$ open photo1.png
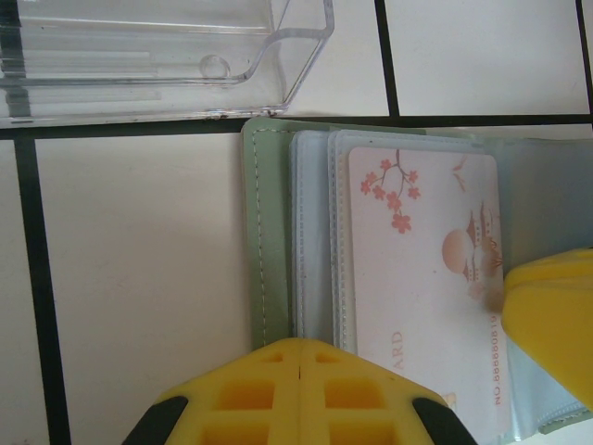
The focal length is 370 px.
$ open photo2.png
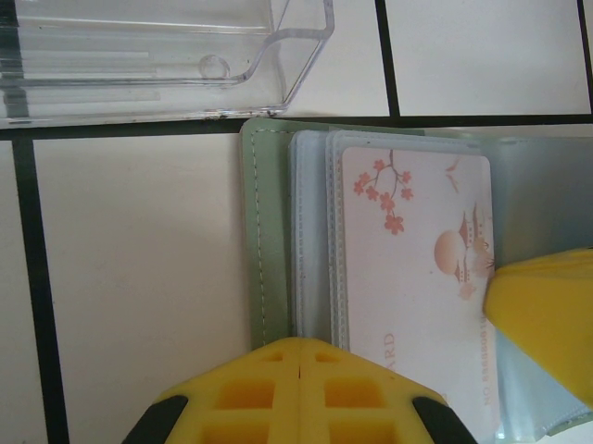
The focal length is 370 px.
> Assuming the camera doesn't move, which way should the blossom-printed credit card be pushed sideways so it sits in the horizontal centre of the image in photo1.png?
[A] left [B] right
A
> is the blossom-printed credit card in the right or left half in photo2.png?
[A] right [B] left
A
